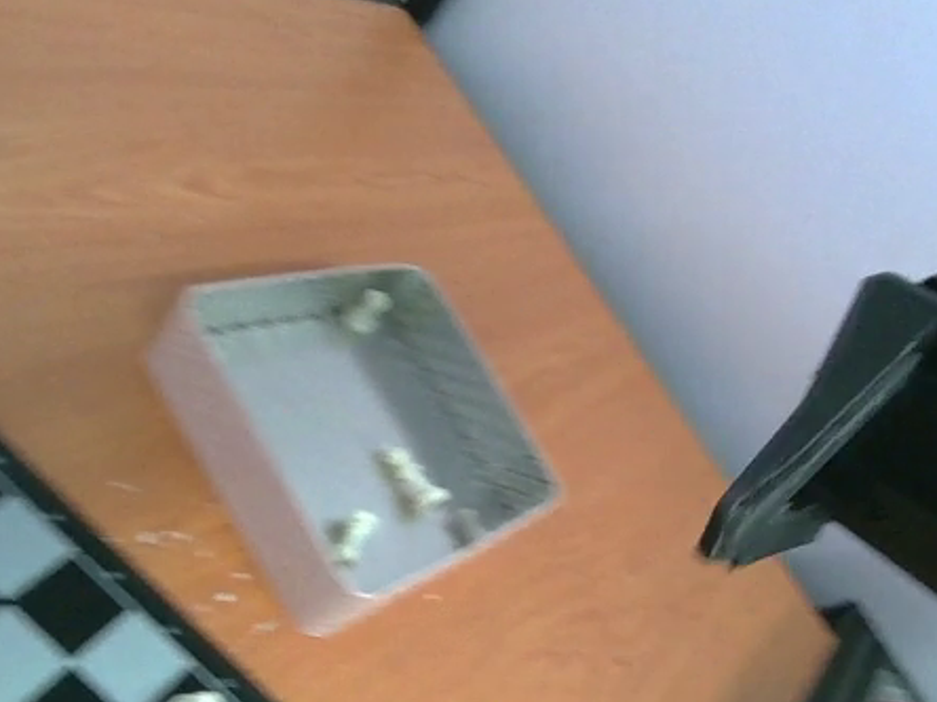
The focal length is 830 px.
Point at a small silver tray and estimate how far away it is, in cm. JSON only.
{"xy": [245, 485], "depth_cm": 38.3}
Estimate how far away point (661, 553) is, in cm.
61.2
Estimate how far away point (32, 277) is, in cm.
39.0
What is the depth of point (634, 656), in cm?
53.7
